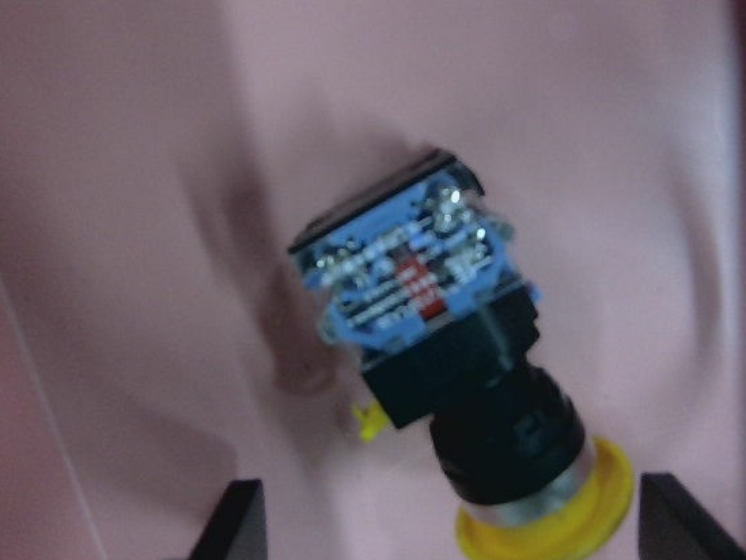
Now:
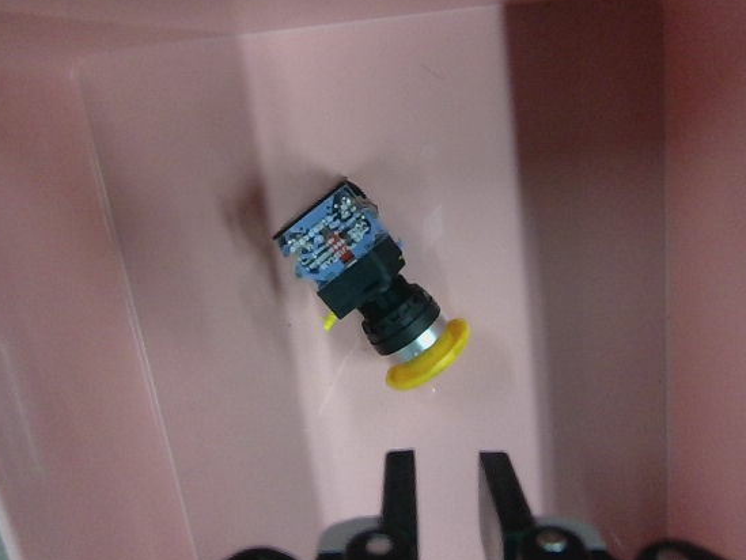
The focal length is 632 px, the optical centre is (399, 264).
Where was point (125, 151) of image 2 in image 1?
[3, 107]
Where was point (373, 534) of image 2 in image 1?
on the gripper
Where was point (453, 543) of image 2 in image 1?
out of view
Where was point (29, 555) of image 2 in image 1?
out of view
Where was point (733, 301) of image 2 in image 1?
out of view
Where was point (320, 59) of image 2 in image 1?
out of view
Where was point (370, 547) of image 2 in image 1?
on the gripper
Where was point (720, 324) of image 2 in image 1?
out of view
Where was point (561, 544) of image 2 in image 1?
on the gripper
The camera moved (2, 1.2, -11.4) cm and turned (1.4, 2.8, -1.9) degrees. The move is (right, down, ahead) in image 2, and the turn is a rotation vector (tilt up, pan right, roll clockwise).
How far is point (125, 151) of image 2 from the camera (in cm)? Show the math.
Same point in image 1: (3, 107)
Lens distortion: small
Without the rotation = (3, 107) rotated by (-1.4, -2.8, 1.9) degrees = (-33, 105)
Parallax in x = -33 − 125 = -158 px
Pixels from centre = -33 − 399 = -432 px
Depth = (focal length × move right − pixels from centre × move ahead) / parallax = (632 × 2 − (-432) × (-11.4)) / (-158) = (1264 − 4924.8) / (-158) = -3660.8 / (-158) = 23.2 cm
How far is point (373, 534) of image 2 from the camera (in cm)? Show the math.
Same point in image 1: it moves with the camera, so can't triangulate
Depth by eye ≈ 11.5 cm
